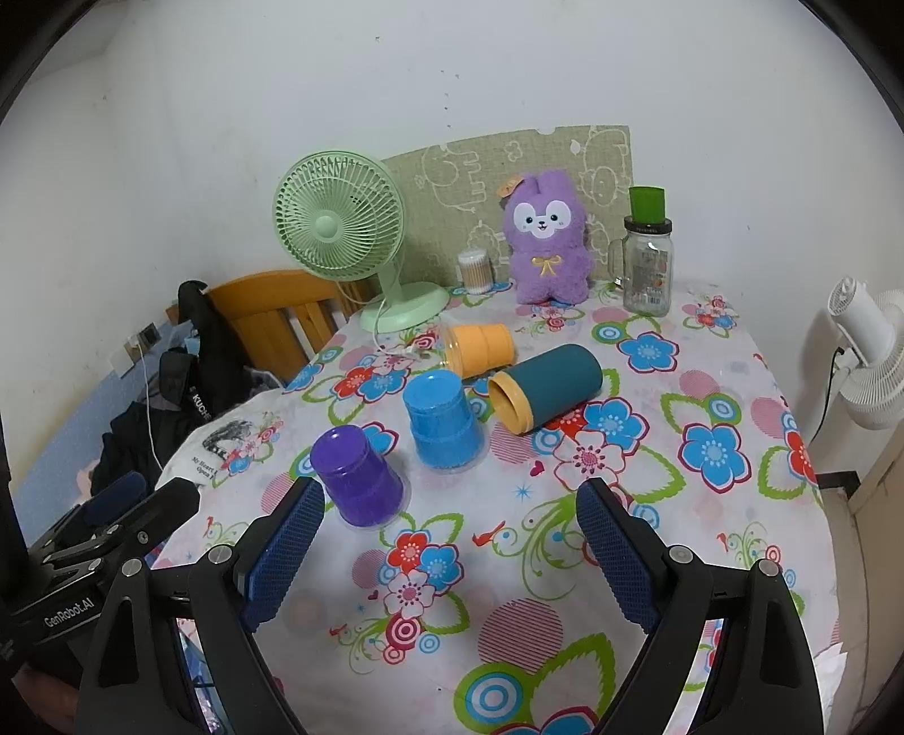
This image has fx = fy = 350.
Operator: From the purple cup at pixel <355, 475>, in which camera directions and by how much does the blue cup at pixel <444, 422> lie? Left/right, up/down, forward/back please.
Robot: right 70 millimeters / up 41 millimeters / forward 31 millimeters
Operator: Horizontally in the photo, is the path from the purple cup at pixel <355, 475> to the teal cup at pixel <544, 386> to the right or to the left?
Robot: right
Operator: In terms of width, is the blue cup at pixel <444, 422> smaller than 100 millimeters?
Robot: yes
Operator: Is the teal cup at pixel <544, 386> broader than 40 millimeters?
Robot: yes
